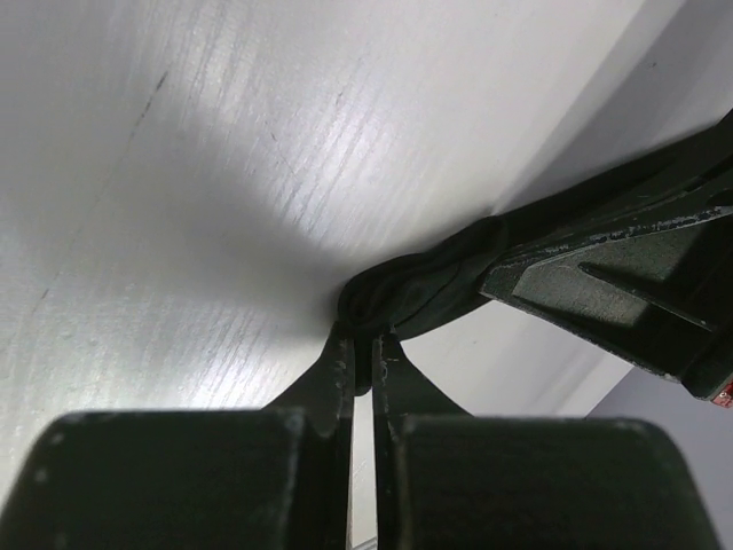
In camera coordinates, the spot at (x=222, y=281) has a depth of 4.3 inches.
The 3D distance between the spot at (x=611, y=119) and the spot at (x=690, y=280) comes to 2.7 inches.
Of the spot at (x=457, y=65) and the spot at (x=611, y=119), the one with the larger depth is the spot at (x=611, y=119).
The spot at (x=677, y=142) and the spot at (x=457, y=65) sit about 6.8 inches from each other.
Comparing the spot at (x=690, y=280) with the spot at (x=470, y=325), the nearer to the camera is the spot at (x=690, y=280).
The distance from the camera to the spot at (x=370, y=368) is 4.0 inches.
